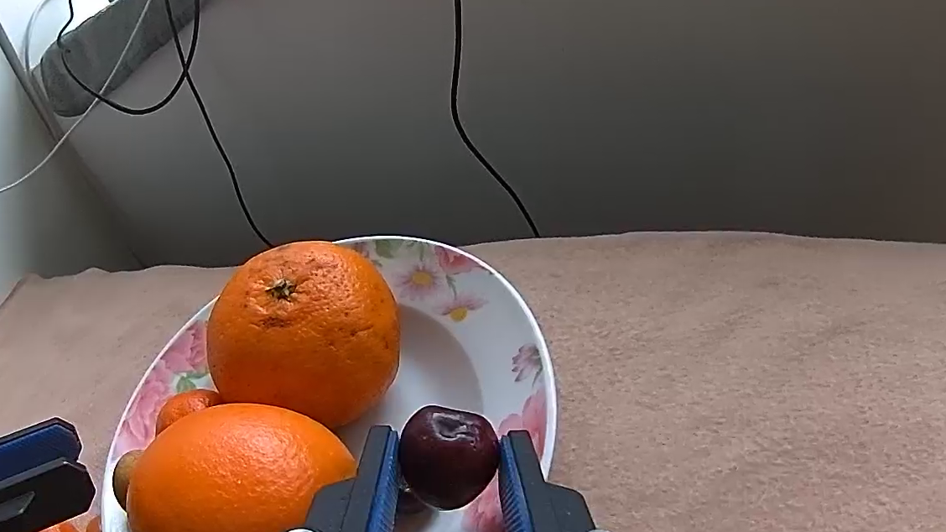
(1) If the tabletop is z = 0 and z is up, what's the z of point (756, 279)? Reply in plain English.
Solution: Its height is 0.0 centimetres.
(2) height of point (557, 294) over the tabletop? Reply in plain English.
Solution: It's 0.0 centimetres up.
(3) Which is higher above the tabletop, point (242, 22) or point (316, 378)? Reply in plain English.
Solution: Point (242, 22) is higher.
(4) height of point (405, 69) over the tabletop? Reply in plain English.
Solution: It's 4.5 centimetres up.
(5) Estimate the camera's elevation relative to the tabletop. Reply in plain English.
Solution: The camera is at 15.4 centimetres.
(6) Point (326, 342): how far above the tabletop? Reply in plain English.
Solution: Its height is 4.8 centimetres.
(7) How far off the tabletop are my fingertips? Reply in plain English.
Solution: I'd estimate 3.9 centimetres.
